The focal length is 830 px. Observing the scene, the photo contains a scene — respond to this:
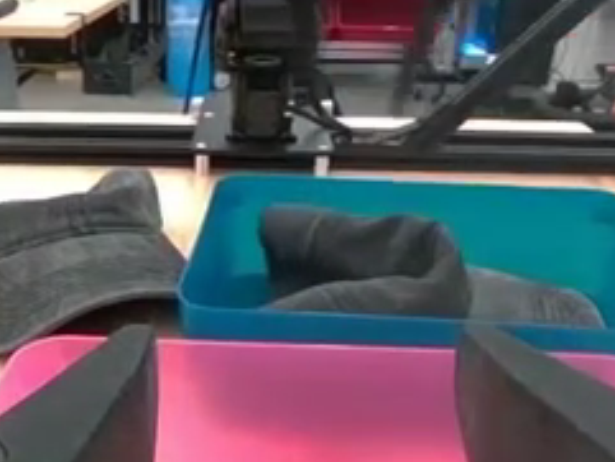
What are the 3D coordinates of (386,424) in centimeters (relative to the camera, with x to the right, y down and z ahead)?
(3.2, 8.2, 35.3)

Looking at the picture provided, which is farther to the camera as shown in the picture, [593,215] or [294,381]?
[593,215]

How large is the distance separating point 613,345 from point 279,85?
44.9cm

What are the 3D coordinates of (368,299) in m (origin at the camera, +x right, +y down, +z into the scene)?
(0.027, 0.031, 0.380)

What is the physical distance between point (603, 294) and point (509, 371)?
45.8 cm

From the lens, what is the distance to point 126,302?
1.440ft

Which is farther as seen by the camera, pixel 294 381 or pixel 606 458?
pixel 294 381

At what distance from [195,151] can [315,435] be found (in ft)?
1.44

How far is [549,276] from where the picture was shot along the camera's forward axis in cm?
53.3

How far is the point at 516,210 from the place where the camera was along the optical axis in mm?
523

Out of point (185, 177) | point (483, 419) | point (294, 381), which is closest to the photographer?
point (483, 419)

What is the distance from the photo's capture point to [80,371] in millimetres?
88

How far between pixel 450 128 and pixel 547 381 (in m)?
0.72

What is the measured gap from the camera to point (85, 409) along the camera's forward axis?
78 millimetres

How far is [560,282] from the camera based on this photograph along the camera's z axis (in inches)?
20.95

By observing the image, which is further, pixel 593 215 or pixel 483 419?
pixel 593 215

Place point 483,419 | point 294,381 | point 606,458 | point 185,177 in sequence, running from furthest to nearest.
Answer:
1. point 185,177
2. point 294,381
3. point 483,419
4. point 606,458

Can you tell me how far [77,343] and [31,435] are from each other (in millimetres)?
266

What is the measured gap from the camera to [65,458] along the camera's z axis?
0.224ft

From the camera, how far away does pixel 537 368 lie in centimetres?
9.1

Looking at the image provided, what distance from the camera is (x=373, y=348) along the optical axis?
33.7cm

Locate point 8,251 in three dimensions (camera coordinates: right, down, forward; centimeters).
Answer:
(-17.9, 1.2, 47.9)
